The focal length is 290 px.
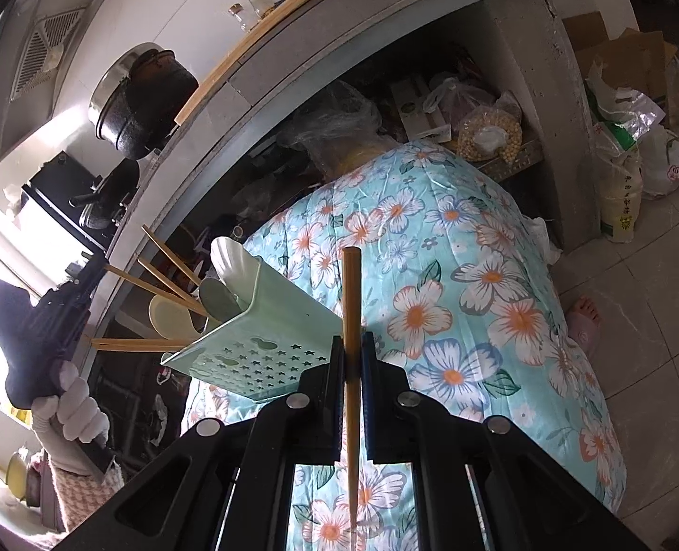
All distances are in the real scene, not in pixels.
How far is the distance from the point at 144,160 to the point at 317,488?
4.163 ft

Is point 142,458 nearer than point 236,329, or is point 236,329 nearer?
point 236,329

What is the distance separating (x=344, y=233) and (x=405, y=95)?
0.50 m

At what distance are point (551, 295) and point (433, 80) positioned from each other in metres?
0.57

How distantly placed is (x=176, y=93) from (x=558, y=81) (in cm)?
77.1

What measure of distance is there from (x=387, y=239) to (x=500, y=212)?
15.7cm

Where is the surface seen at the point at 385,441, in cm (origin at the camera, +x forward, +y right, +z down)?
(6.7, 1.2, 4.4)

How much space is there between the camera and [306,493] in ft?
0.74

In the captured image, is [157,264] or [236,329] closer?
[236,329]

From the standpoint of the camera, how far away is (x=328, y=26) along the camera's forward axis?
262 mm

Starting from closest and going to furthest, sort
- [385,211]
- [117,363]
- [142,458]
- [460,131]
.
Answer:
[385,211] < [460,131] < [142,458] < [117,363]

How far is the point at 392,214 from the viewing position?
0.35m

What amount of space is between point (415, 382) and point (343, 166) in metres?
0.54

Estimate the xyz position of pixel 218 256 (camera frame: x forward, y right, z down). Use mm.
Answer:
(237, -105, -16)

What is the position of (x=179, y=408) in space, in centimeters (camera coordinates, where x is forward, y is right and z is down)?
(111.1, -75.1, 61.9)

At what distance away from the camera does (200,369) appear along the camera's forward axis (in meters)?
0.28

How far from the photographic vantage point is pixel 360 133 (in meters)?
0.52

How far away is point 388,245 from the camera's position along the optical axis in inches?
12.83

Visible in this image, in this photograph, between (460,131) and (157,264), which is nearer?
(460,131)

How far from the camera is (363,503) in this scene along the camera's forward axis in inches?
7.52

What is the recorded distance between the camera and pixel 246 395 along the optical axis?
1.116 ft

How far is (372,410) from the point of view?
3.07 inches

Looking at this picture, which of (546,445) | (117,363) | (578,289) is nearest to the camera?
(546,445)
